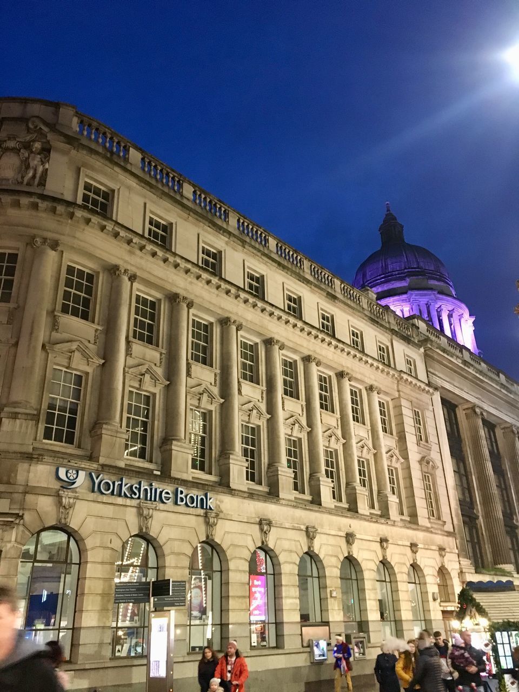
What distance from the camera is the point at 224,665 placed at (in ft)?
44.2

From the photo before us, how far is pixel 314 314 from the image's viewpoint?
32.5 metres

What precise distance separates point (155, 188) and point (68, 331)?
8381 millimetres

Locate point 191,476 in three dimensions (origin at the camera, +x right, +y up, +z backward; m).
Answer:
(-2.66, -5.09, -22.33)

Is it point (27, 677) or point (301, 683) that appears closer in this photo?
point (27, 677)

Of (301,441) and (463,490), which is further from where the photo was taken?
(463,490)

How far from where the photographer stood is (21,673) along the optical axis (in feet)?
11.3

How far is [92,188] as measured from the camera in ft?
77.9

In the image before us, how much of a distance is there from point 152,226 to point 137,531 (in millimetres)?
13110

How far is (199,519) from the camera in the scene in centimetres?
2136

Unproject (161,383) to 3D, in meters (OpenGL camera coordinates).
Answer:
(-3.90, -1.49, -22.66)

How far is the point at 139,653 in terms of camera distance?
18.5 metres

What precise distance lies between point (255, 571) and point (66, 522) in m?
9.03

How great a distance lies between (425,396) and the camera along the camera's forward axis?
3925 cm

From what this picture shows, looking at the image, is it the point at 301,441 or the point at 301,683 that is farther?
the point at 301,441

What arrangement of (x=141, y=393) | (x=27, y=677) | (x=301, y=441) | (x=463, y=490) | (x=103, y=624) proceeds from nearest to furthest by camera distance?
(x=27, y=677), (x=103, y=624), (x=141, y=393), (x=301, y=441), (x=463, y=490)

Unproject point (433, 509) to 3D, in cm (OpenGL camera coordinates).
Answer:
(1113, -1044, -3638)

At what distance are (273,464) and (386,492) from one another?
9.25m

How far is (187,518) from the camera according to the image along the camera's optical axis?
20.9 m

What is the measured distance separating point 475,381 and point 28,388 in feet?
127

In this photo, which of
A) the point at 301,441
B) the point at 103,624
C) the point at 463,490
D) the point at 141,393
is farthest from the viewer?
the point at 463,490

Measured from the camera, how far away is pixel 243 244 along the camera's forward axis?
1145 inches

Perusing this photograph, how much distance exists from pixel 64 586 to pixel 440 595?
24747 millimetres
